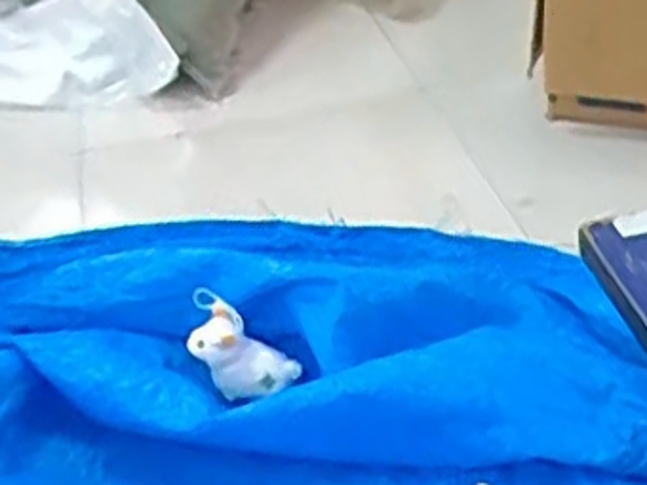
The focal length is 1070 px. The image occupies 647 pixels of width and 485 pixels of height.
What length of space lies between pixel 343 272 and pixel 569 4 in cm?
70.2

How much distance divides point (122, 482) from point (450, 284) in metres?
0.446

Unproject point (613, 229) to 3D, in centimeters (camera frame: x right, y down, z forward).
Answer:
(13.8, -0.6, 49.8)

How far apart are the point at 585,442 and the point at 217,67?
1013 mm

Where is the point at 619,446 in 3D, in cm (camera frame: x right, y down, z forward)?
(29.6, 20.5, 105.7)

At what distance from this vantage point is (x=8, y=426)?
3.579 feet

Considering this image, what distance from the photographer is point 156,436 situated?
110.8cm

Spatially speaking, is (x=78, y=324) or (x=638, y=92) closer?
(x=78, y=324)

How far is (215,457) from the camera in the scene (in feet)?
3.590

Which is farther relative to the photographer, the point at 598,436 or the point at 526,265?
the point at 526,265

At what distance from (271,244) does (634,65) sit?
74.2cm

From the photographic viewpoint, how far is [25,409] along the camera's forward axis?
109.8 cm

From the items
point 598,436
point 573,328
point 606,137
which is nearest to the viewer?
point 598,436

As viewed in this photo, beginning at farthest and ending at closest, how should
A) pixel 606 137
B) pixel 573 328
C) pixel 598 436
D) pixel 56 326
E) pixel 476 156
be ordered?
pixel 476 156 > pixel 606 137 > pixel 573 328 > pixel 56 326 > pixel 598 436

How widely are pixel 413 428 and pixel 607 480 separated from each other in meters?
0.199

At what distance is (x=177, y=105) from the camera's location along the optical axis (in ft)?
5.750

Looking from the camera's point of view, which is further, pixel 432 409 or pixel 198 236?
pixel 198 236

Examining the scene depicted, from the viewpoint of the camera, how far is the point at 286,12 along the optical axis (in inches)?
88.50

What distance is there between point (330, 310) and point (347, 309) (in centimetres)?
2.0

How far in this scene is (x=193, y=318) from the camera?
3.959 feet

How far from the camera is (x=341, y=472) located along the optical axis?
109.4 centimetres

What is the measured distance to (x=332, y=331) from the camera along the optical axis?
3.992 ft

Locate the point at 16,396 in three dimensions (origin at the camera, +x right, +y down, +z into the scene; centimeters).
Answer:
(-30.3, 15.2, 109.9)
